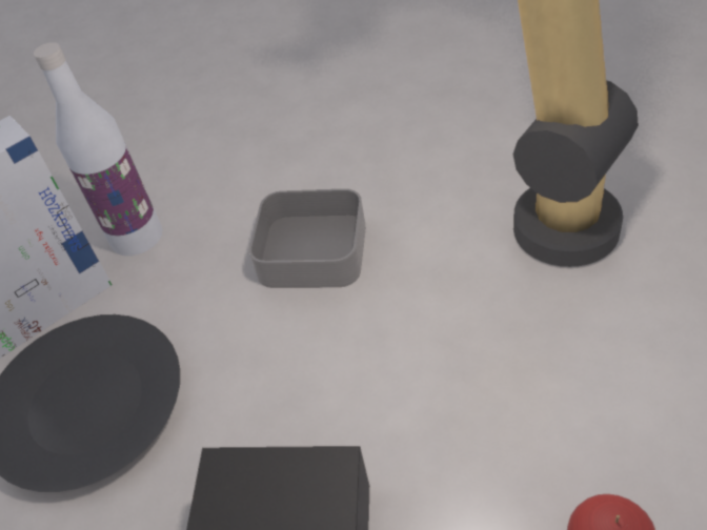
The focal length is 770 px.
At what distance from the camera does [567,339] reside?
85.8 cm

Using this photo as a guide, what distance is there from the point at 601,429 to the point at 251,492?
0.354 meters

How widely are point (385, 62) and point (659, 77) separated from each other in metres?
0.415

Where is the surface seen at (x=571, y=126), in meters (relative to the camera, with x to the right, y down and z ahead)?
(0.225, -0.143, 0.803)

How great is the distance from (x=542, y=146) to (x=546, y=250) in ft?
0.473

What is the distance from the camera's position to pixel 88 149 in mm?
899

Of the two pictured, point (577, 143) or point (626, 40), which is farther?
point (626, 40)

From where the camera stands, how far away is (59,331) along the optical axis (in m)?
0.938

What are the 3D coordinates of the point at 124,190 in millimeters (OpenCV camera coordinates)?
(-291, -95, 962)

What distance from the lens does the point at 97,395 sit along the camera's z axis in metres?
0.880

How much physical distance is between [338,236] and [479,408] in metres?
0.310

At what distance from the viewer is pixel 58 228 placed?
90.1 cm

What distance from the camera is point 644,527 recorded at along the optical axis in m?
0.650

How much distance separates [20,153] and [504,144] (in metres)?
0.637

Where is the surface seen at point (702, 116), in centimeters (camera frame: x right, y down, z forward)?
(47.6, -20.4, 107.4)

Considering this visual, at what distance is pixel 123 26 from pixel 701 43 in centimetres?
101.8

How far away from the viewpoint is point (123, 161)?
94.4 centimetres

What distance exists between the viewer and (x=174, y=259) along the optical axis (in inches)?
40.17

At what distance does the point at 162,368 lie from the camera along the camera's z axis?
88.4 cm
